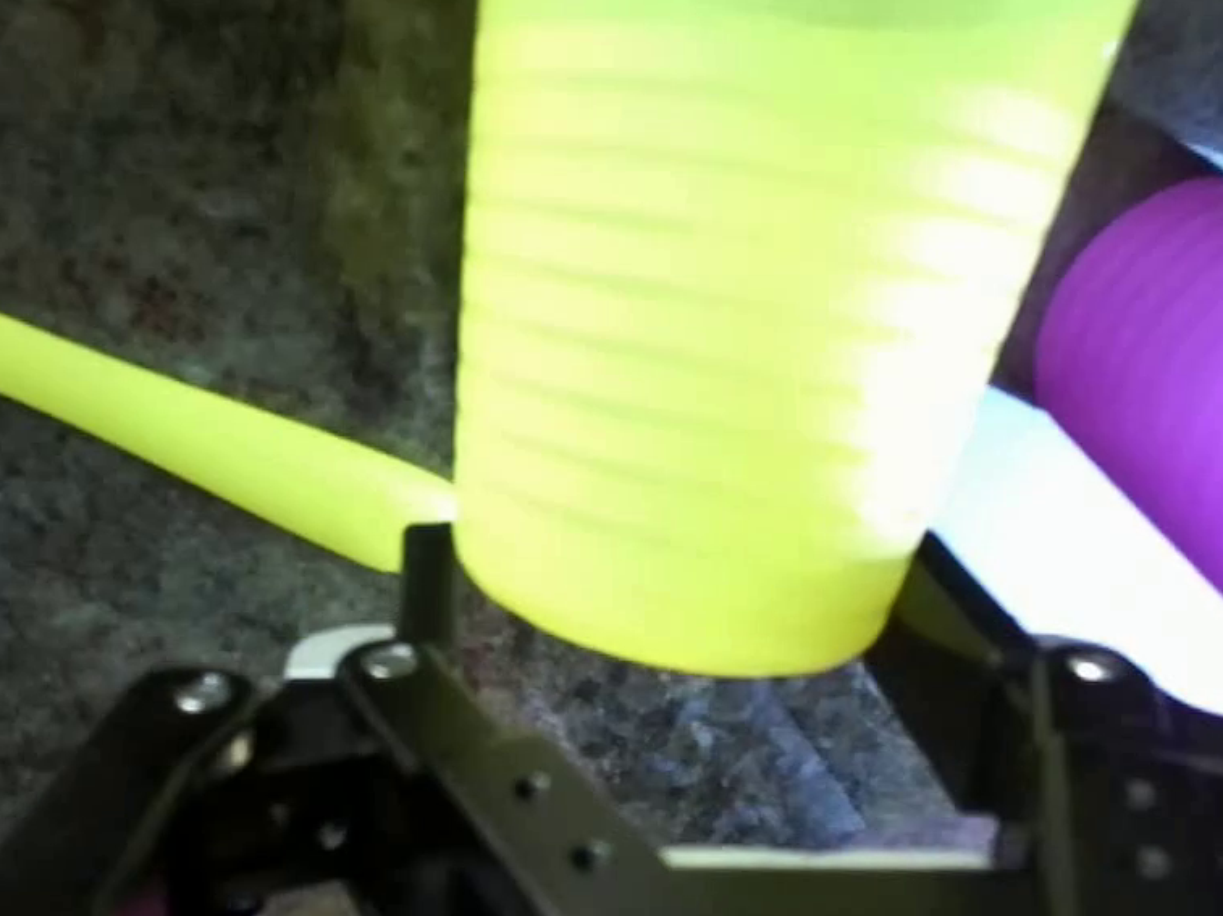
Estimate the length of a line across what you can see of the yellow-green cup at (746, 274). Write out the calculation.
Real size ~ 6.3 cm
Edges: (465, 257), (1020, 291)
Size in pixels = sqrt((1020 - 465)**2 + (291 - 257)**2) = 556 px
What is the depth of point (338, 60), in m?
0.174
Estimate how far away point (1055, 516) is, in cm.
26.4
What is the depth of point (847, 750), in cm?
29.0
